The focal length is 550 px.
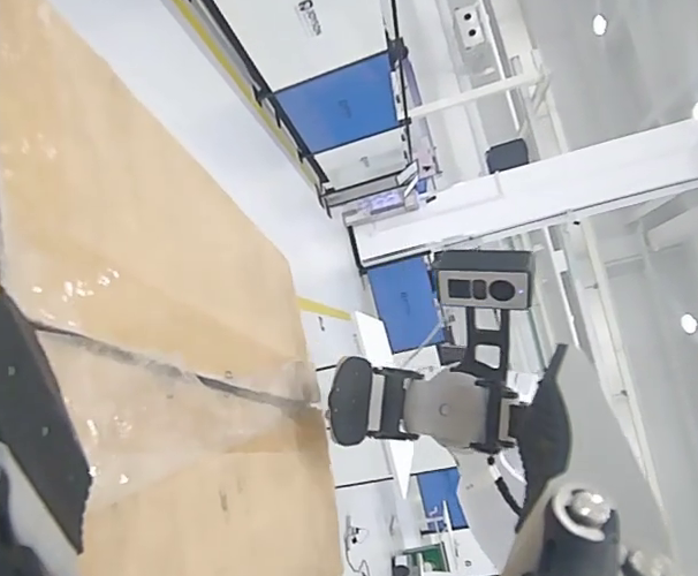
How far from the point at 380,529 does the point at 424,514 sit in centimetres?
90.1

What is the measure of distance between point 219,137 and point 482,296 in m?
2.772

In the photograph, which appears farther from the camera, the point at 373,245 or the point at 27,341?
the point at 373,245

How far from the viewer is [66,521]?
8.5cm

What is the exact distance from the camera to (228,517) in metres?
0.212

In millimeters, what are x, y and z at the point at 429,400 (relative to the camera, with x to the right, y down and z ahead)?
(55, 78, 390)

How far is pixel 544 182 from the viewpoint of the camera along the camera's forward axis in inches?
206.53

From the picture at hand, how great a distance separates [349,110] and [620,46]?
323.6cm

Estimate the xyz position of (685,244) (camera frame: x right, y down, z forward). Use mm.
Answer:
(3270, -411, 5845)

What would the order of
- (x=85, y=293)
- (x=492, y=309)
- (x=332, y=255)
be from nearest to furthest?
(x=85, y=293) < (x=492, y=309) < (x=332, y=255)

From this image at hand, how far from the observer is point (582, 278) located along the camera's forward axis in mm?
6437

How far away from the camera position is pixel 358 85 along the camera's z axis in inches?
158.24

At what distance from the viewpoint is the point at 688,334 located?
591.2cm

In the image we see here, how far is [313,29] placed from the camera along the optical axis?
3.351 m

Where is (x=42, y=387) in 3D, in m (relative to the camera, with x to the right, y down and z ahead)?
(-0.058, 0.019, 0.096)

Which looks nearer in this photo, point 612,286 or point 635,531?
point 635,531

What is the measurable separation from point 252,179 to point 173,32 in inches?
39.52

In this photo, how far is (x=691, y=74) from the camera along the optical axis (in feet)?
16.971

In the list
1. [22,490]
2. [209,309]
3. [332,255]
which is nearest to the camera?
[22,490]

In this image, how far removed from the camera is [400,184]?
5546 millimetres

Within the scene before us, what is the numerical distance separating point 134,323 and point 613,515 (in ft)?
0.468

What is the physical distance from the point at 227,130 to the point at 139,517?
10.326 ft

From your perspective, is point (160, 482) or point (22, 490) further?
point (160, 482)
